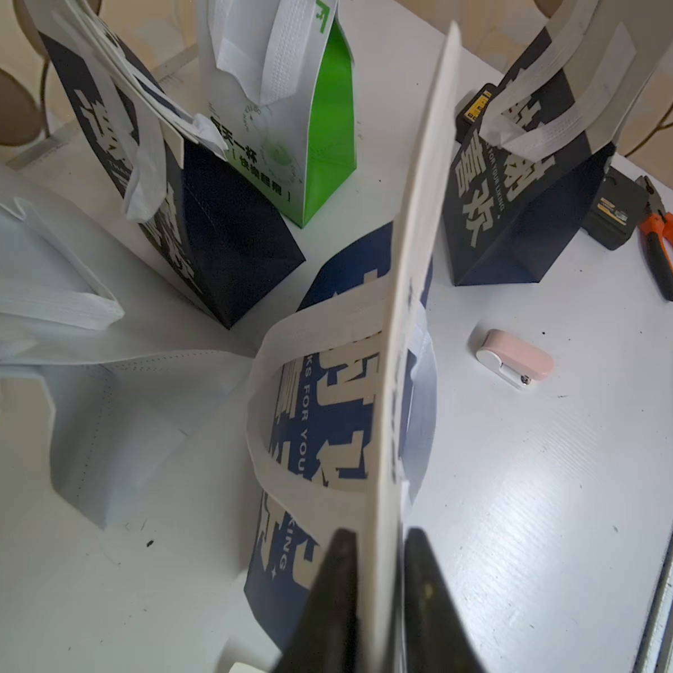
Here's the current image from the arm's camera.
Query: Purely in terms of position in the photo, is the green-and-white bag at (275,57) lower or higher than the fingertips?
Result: Higher.
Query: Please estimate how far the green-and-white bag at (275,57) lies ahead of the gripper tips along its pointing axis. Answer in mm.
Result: Approximately 260 millimeters.
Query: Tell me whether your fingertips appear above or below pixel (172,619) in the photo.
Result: Above.
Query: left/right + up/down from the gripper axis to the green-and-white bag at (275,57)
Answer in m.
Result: Left: 0.074 meters; up: 0.133 meters.
